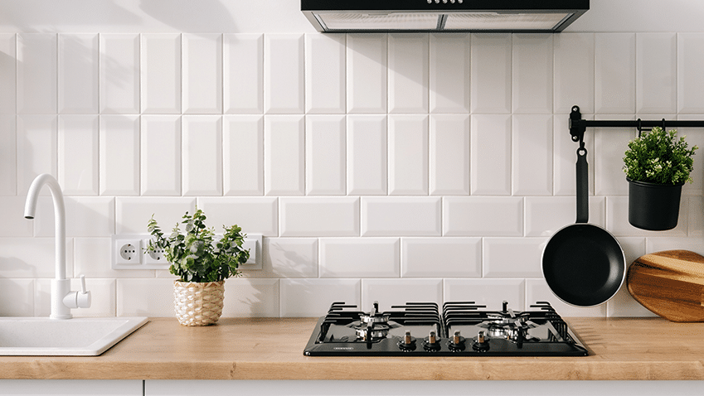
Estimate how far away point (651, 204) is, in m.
1.92
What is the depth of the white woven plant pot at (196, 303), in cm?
185.8
